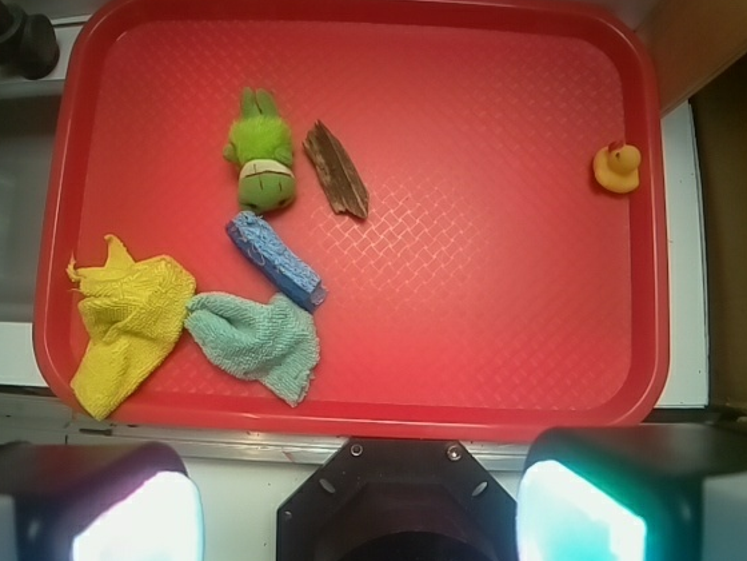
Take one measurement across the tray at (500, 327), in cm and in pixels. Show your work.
Physical size ≈ 40.5 cm
Opposite edges: (48, 200), (664, 223)
Size in pixels = √((664 - 48)² + (223 - 200)²) = 616 px
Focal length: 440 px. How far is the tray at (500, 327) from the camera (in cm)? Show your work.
Distance = focal length · physical size / size in pixels = 440 · 40.5 / 616 = 28.9 cm
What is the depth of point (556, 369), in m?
0.280
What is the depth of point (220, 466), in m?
0.284
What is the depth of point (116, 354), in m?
0.271
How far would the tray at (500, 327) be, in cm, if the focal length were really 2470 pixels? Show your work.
Distance = focal length · physical size / size in pixels = 2470 · 40.5 / 616 = 162.4 cm
